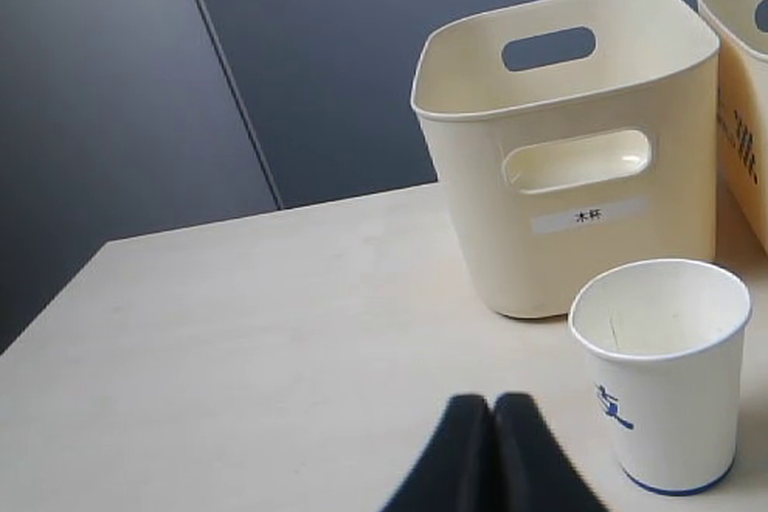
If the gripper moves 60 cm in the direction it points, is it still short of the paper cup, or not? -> no
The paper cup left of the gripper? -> no
